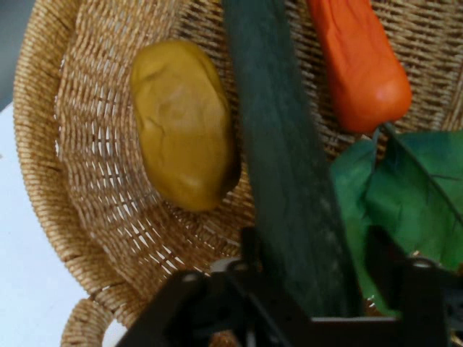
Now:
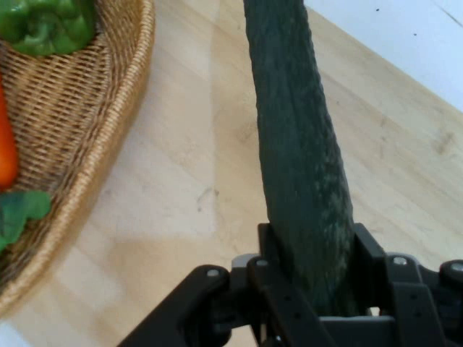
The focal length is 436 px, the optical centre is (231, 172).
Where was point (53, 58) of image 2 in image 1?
out of view
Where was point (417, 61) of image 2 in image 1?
out of view
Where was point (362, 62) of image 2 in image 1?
out of view
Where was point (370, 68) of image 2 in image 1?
out of view
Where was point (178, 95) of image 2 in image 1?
out of view
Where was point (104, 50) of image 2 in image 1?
out of view
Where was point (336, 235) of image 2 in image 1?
moved
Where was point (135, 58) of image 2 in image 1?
out of view
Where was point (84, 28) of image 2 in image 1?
out of view
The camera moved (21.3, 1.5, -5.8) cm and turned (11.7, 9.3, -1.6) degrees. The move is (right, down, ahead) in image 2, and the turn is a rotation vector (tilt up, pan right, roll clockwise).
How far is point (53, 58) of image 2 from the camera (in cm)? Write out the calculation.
Same point in image 1: out of view, so can't triangulate
Depth ≈ 36.9 cm
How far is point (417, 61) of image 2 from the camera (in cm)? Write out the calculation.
Same point in image 1: out of view, so can't triangulate
Depth ≈ 37.1 cm
